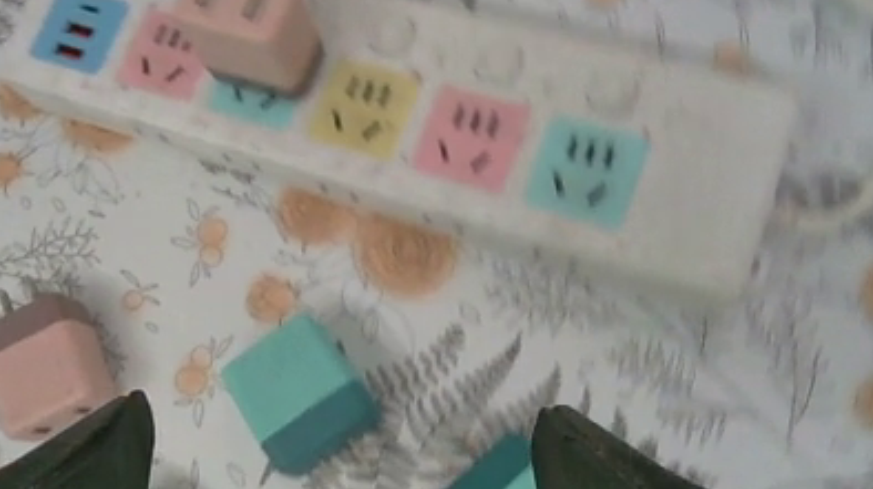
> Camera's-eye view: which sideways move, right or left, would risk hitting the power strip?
Right.
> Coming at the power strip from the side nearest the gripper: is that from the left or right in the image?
Left.
